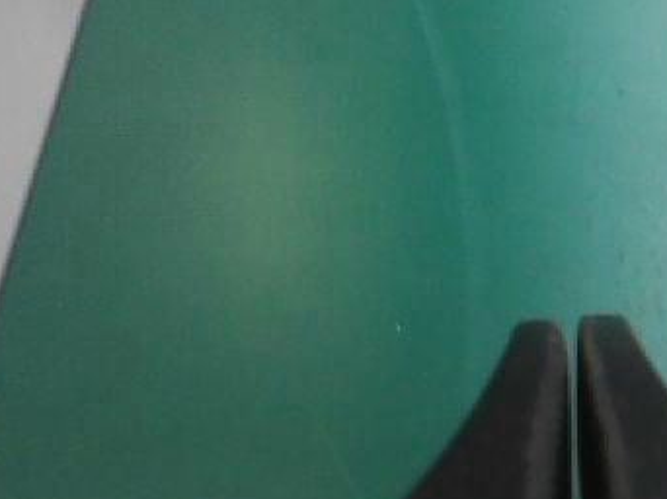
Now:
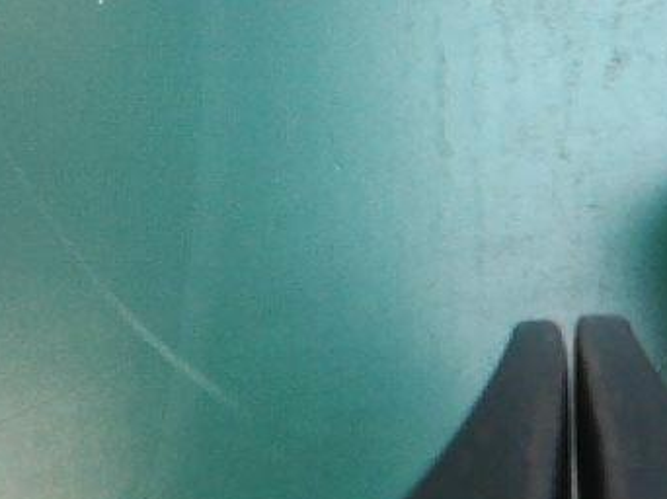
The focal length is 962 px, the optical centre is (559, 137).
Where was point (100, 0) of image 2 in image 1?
[399, 327]
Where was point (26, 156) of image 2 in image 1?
[344, 445]
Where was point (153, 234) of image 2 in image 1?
out of view
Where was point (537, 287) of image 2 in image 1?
out of view
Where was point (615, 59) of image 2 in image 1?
out of view
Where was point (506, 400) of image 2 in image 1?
on the gripper
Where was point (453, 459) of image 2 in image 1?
on the gripper
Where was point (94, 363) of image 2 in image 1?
out of view
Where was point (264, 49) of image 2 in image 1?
hidden
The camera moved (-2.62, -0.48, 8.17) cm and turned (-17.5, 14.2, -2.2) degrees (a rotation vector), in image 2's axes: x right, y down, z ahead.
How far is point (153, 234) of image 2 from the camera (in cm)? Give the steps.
Match in image 1: out of view, so can't triangulate
Depth ≈ 26.4 cm
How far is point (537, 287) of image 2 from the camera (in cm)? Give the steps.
Match in image 1: out of view, so can't triangulate
Depth ≈ 28.0 cm
